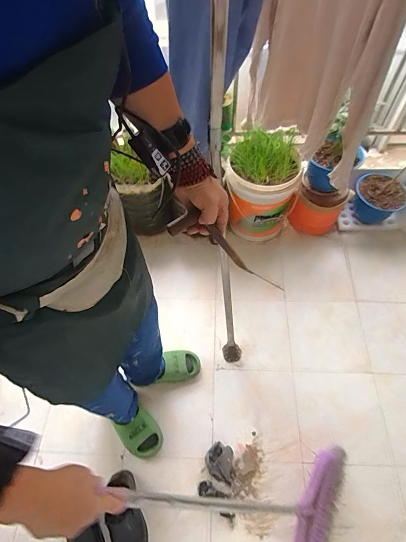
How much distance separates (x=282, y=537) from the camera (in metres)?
1.029

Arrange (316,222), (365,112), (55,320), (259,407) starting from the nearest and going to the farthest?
(55,320) < (365,112) < (259,407) < (316,222)

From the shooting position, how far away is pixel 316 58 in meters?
0.796

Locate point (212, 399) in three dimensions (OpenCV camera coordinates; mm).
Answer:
(37, 497, 1241)

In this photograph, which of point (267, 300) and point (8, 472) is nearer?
point (8, 472)

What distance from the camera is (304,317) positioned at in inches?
55.86

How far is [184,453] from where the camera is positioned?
1.138 metres

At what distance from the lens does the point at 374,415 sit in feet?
3.955

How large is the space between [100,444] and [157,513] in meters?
0.309

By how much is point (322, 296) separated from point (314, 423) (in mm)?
548

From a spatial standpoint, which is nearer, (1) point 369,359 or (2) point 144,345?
(2) point 144,345

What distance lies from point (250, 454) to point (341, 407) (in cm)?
39.0

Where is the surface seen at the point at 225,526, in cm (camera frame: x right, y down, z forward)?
(7.4, 82.6, 104.0)

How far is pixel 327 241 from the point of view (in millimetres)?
1667

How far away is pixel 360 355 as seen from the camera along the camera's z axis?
4.331 ft

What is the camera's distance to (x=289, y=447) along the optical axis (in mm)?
1145

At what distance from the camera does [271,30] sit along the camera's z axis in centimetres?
87.4

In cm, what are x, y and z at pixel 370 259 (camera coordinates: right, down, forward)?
(83.3, -5.5, 159.6)

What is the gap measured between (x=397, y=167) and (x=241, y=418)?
1463mm

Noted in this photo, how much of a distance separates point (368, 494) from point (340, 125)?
1.288 meters

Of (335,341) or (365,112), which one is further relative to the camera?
(335,341)

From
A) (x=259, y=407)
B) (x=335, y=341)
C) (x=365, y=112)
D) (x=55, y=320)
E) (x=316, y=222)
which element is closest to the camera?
(x=55, y=320)

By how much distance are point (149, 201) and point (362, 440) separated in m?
1.294
